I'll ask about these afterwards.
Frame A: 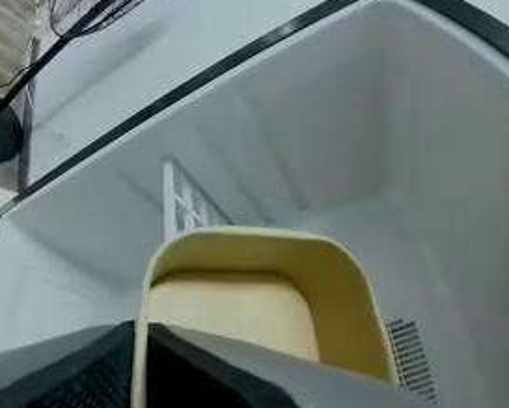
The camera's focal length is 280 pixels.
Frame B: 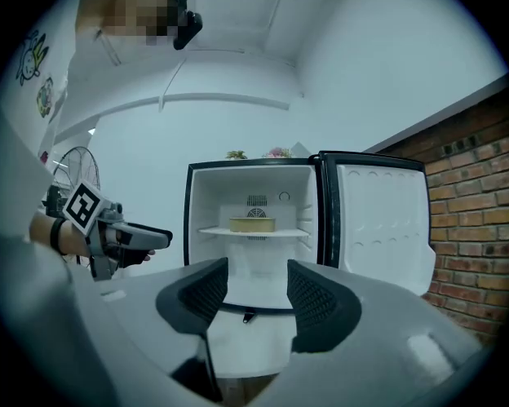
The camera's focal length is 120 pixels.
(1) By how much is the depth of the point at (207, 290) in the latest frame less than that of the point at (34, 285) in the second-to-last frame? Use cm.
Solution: 16.6 centimetres
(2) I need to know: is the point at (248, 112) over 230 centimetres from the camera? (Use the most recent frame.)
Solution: no
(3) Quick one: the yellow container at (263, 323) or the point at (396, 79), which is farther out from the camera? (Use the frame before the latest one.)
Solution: the point at (396, 79)
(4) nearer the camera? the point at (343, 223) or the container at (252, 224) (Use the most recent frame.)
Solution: the point at (343, 223)
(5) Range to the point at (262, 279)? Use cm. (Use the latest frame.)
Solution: about 45.7 centimetres
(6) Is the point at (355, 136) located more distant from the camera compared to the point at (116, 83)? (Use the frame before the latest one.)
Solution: no
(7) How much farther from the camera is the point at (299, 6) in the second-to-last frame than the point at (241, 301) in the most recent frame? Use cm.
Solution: 41.7 centimetres
